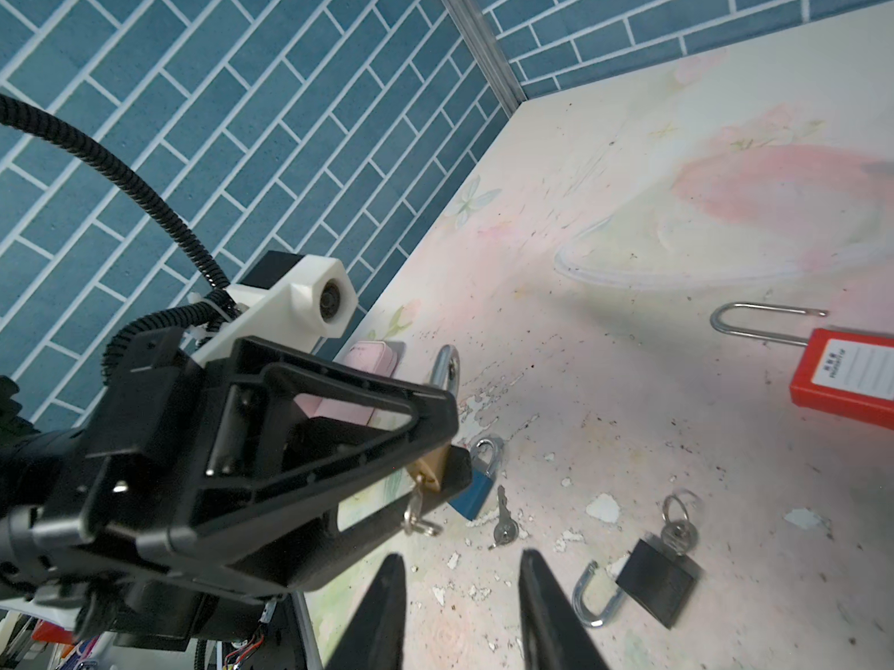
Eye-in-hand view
Operator: What's the straight-line gap from fingertip to the loose key @ (504,520)?
Robot: Something like 218mm.
Operator: Give the along-axis distance from the fingertip plane to the silver key @ (413,517).
Robot: About 43mm along the axis.
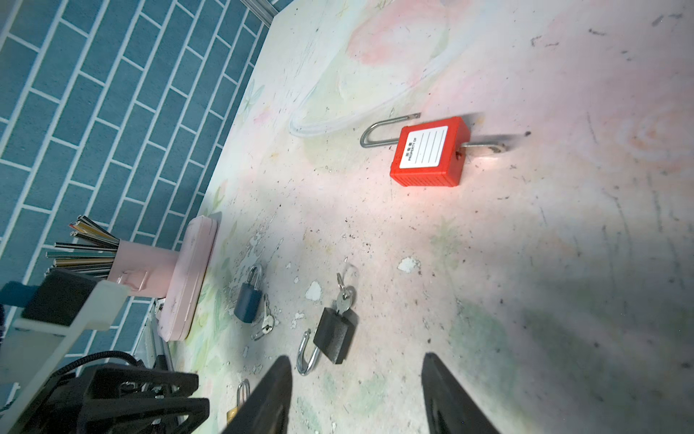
Operator: What's the straight-line gap from fingertip to the pink case @ (188,277)?
Robot: Something like 426mm.
Operator: Give the along-axis distance from the fingertip plane to the black padlock @ (336,335).
Robot: About 69mm along the axis.
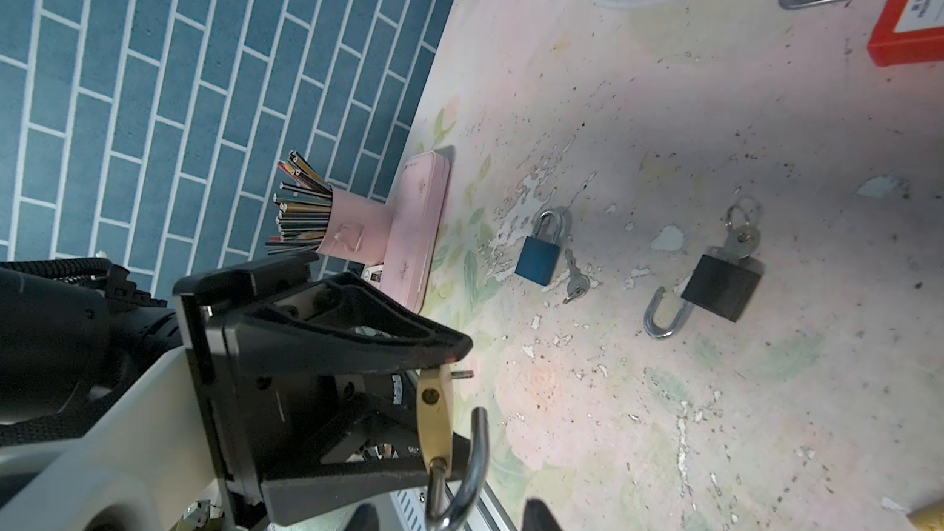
Operator: What's the straight-line gap from fingertip to the blue padlock @ (541,259)?
Robot: Something like 287mm.
Operator: Give the along-axis distance from the fingertip plane to the black padlock @ (723,288).
Robot: About 149mm along the axis.
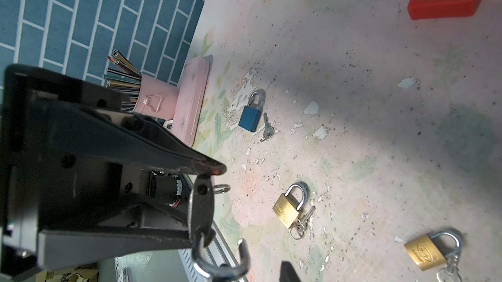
Operator: What's the straight-line gap from fingertip to the dark padlock @ (200,214)?
Robot: Something like 35mm.
